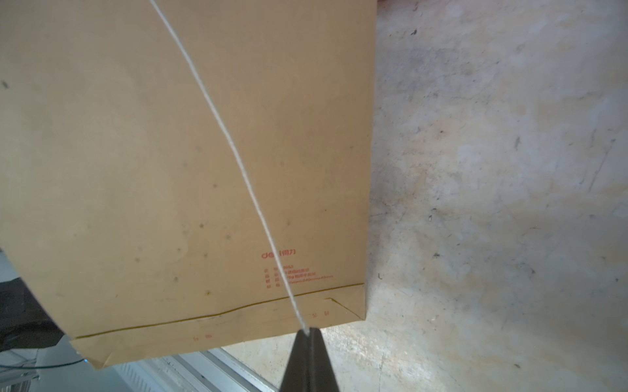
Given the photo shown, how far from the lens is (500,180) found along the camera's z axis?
169mm

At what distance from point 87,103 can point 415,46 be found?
0.255 metres

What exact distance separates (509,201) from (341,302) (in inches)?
5.75

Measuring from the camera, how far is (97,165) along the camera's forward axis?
116 millimetres

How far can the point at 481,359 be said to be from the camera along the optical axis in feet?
0.525

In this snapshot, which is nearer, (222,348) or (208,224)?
(208,224)

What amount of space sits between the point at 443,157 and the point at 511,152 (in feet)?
0.146

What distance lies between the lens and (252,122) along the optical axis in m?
0.116

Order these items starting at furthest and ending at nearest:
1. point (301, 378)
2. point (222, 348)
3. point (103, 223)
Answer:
1. point (222, 348)
2. point (103, 223)
3. point (301, 378)

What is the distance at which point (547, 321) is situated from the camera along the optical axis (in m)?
0.147

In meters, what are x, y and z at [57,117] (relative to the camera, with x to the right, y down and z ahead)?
(-0.121, -0.041, 0.106)

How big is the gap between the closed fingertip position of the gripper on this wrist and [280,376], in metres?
0.186

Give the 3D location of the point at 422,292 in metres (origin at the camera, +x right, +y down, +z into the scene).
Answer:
(0.094, 0.066, 0.183)

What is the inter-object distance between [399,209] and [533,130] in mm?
108

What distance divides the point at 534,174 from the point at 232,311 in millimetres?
245

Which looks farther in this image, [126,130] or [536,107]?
[536,107]

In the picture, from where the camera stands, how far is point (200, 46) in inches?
3.96

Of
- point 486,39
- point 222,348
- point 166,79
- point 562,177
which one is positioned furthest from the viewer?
point 222,348

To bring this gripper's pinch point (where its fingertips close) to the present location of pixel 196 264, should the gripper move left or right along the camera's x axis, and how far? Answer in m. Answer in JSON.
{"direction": "left", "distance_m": 0.077}

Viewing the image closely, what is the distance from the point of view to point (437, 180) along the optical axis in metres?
0.189

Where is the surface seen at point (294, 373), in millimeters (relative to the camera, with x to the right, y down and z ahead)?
(-5, 47, 67)

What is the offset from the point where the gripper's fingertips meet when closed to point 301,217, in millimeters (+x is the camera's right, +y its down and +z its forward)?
(-6, -44, 47)

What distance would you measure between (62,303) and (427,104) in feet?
1.047

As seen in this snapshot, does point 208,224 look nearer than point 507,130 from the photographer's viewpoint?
Yes

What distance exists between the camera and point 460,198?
0.589 ft

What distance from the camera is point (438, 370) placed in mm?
170

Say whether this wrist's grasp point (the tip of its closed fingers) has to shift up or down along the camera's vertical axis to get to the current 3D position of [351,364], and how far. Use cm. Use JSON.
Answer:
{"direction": "down", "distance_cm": 8.3}
